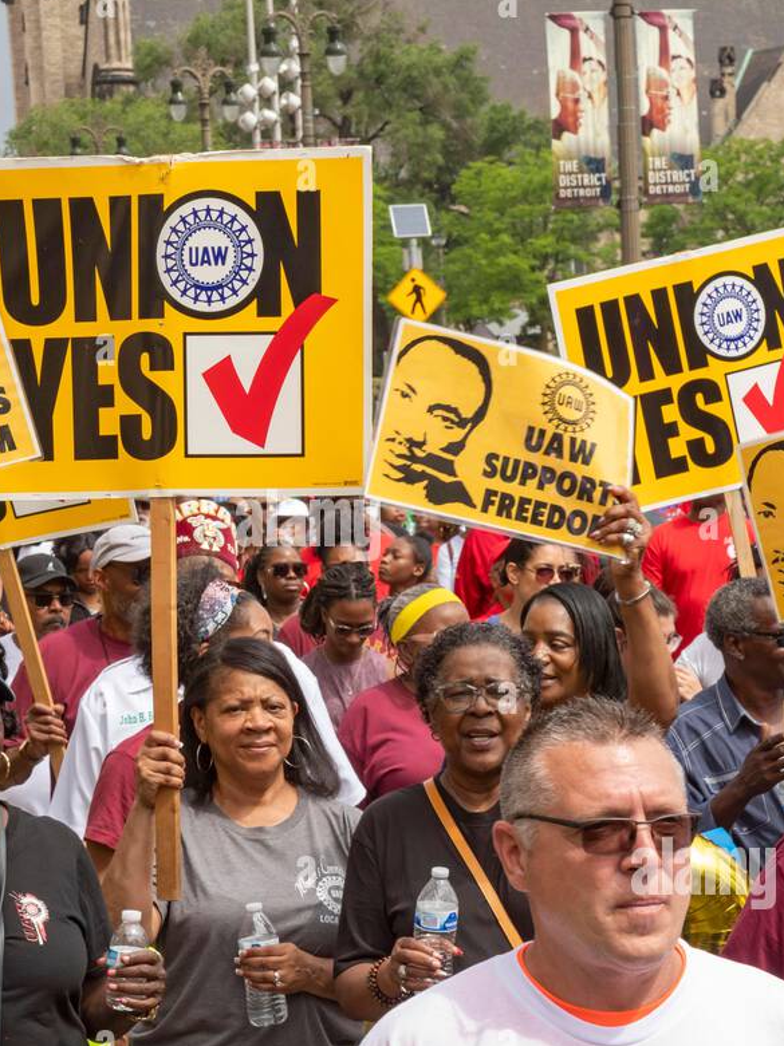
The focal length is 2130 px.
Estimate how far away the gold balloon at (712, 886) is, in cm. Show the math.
Endpoints: (722, 846), (712, 953)
Actual span ≈ 24.8 cm
Apparent span = √((722 − 712)² + (953 − 846)²) = 107 px
Depth = focal length × actual span / apparent span = 2130 × 24.8 / 107 = 493.7 cm
